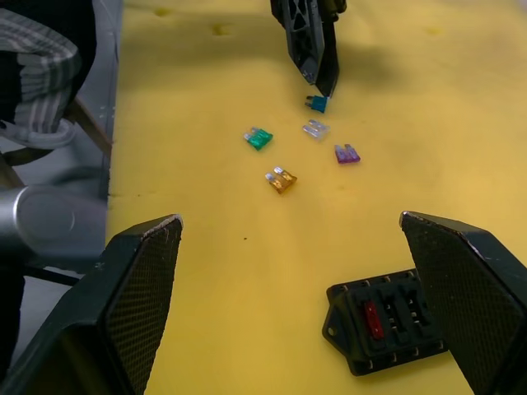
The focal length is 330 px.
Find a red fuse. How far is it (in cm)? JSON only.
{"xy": [373, 318], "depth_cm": 17.3}
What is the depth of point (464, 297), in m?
0.073
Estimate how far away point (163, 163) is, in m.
0.242
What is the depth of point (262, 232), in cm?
22.4
